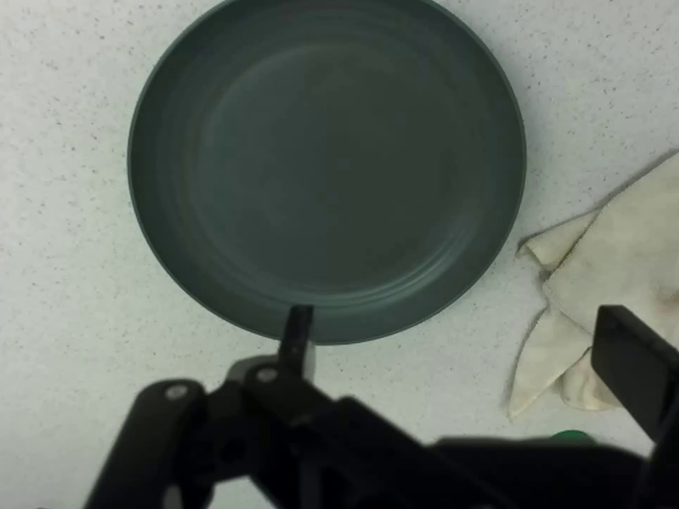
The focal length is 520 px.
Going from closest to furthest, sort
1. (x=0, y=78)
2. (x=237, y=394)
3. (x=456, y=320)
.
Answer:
(x=237, y=394) → (x=0, y=78) → (x=456, y=320)

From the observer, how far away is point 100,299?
40.3 cm

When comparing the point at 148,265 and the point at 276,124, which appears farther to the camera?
the point at 148,265

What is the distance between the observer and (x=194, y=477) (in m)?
0.108

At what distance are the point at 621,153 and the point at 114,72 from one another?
34.0 cm

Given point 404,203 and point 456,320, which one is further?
point 456,320

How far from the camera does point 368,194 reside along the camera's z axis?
1.198ft

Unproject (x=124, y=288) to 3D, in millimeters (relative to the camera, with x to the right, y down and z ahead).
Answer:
(-163, 26, 399)

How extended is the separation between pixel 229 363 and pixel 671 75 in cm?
39.0

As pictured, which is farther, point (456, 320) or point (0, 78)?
point (456, 320)

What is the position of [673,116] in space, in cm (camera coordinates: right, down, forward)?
(22.8, -9.5, 35.0)

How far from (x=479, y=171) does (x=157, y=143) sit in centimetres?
21.3

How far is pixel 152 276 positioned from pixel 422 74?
0.243 m

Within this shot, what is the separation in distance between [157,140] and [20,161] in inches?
3.72

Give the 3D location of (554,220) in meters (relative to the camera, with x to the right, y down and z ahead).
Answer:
(0.162, -0.026, 0.388)

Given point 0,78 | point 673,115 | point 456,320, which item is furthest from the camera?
point 456,320

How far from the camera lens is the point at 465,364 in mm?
457

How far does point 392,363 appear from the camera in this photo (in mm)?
453

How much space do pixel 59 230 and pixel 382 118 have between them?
0.238 m

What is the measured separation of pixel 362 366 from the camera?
0.454 m

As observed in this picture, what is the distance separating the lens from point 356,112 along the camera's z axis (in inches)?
13.23

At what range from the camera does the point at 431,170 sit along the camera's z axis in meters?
0.357

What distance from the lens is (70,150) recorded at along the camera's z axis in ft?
1.119
